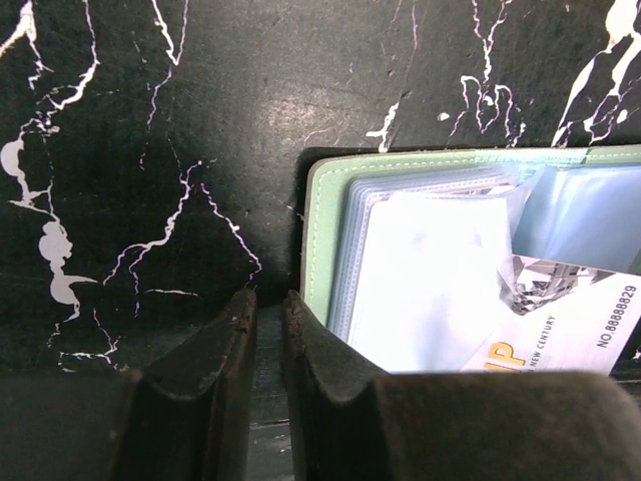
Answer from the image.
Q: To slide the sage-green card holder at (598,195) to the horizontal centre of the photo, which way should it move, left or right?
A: left
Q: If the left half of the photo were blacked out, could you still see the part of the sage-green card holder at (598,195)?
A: yes
